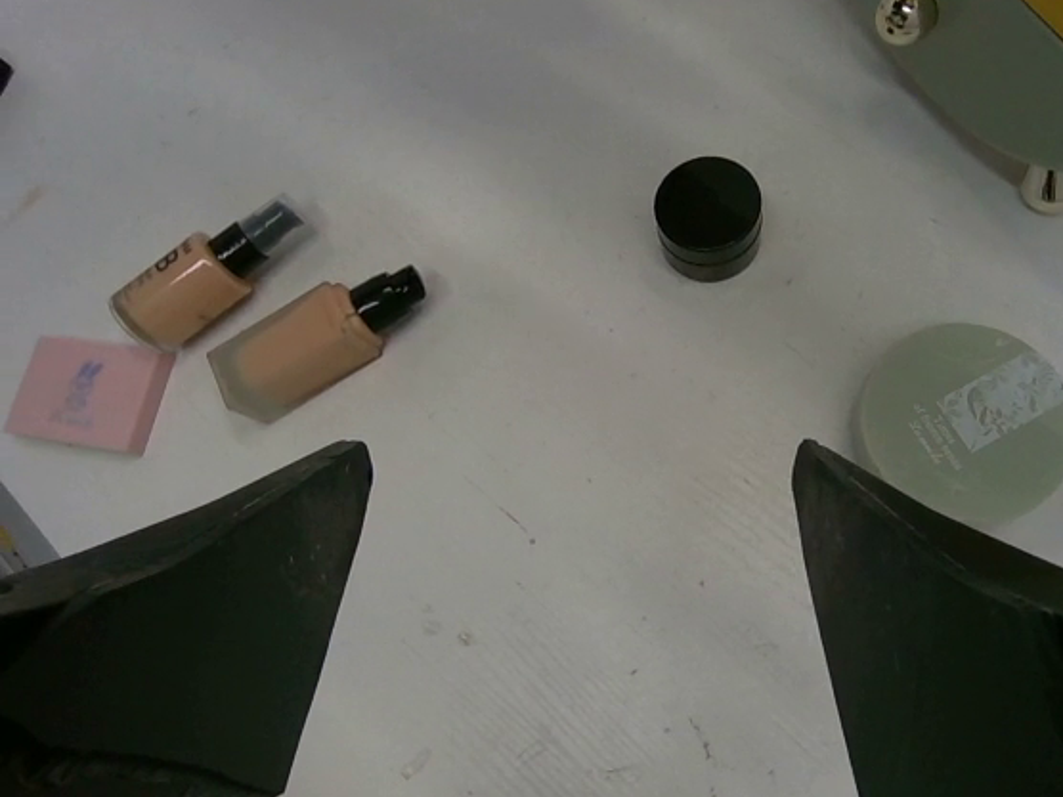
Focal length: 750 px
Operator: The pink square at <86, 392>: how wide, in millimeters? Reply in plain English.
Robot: Edge to edge, the pink square at <86, 392> spans 51 millimeters.
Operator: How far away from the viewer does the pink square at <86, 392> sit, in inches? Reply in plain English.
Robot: From the viewpoint of this photo, the pink square at <86, 392> is 14.3 inches away.
